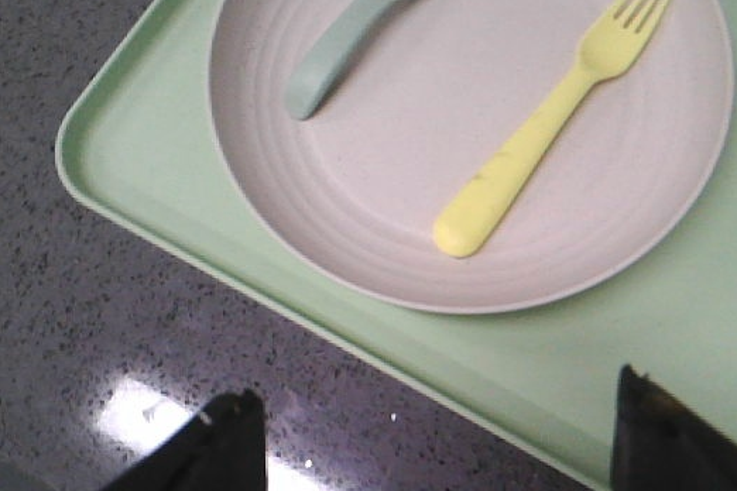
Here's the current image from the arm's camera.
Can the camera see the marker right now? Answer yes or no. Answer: no
